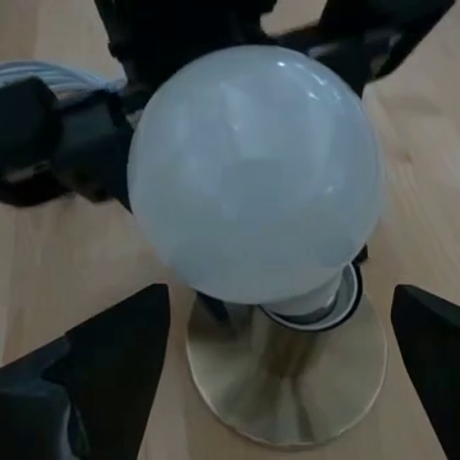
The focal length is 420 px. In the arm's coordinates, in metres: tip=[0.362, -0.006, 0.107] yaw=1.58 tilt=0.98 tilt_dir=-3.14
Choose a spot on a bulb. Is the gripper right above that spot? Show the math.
Bulb: pixel (256, 173)
Going straight down, the gripper lands at: (281, 303)
Gap right in the picture: about -0.009 m
Gap up in the picture: about 0.007 m
Picture right, in the arm's axes = (cos(yaw), sin(yaw)) = (cos(1.58), sin(1.58)) = (-0.009, 1.000)
Picture up, in the arm's axes = (-sin(yaw), cos(yaw)) = (-1.000, -0.009)
Move = gap right * picture right + gap up * picture up = -0.009 * (-0.009, 1.000) + 0.007 * (-1.000, -0.009) = (-0.007, -0.009) m
Goal = tip + move = (0.362, -0.006) + (-0.007, -0.009) = (0.355, -0.015) m
Length of the move = sqrt((-0.007)^2 + (-0.009)^2) = 0.011 m
Lined up (within 0.02 m)? 0.011 < 0.02, so yes
